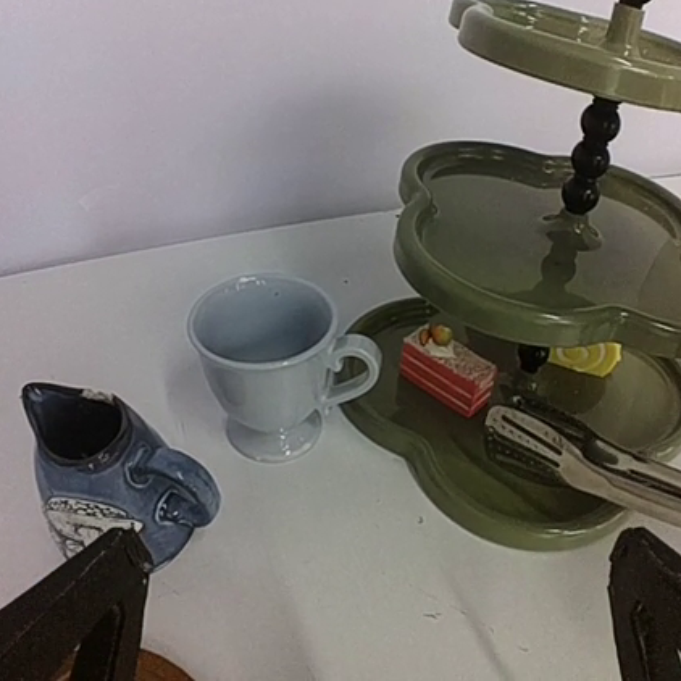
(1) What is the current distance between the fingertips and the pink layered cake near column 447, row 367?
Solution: 27.7 centimeters
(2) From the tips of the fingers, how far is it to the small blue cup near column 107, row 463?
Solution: 19.5 centimeters
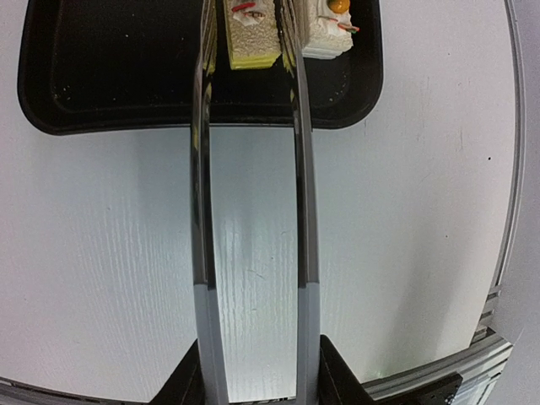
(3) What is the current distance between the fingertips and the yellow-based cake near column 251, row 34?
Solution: 15.2 centimeters
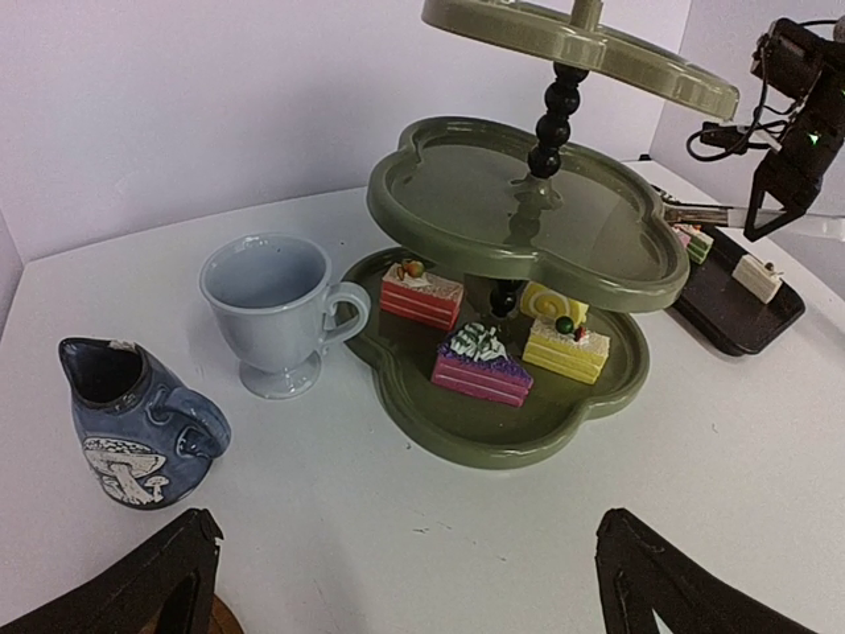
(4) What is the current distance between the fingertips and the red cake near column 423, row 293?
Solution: 27.9 centimeters
